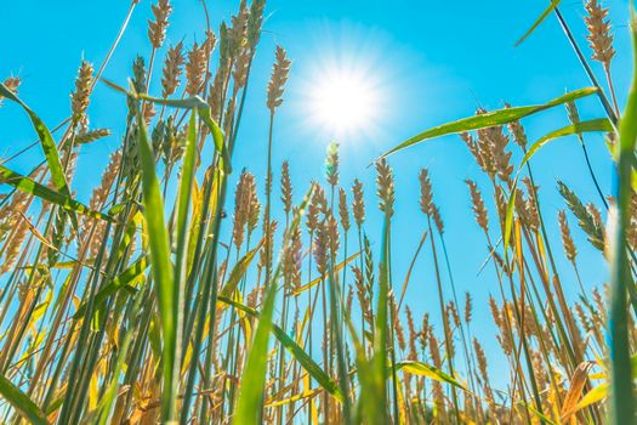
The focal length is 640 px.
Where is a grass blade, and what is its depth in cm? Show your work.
Position in the image: (490, 119)
Opposite edges: (384, 156), (595, 90)
Size in the image = √((595 − 384)² + (156 − 90)²) = 221 px
Real size ≈ 16.2 cm
Distance = focal length × real size ÷ size in the image = 640 × 16.2 ÷ 221 = 46.9 cm
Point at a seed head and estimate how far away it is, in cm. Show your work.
Position in the image: (81, 95)
Opposite edges: (80, 131), (85, 61)
Size in the image = √((85 − 80)² + (131 − 61)²) = 70 px
Real size ≈ 7.5 cm
Distance = focal length × real size ÷ size in the image = 640 × 7.5 ÷ 70 = 68.6 cm
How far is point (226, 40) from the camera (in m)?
0.511
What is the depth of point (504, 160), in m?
0.702
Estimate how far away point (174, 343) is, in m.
0.305
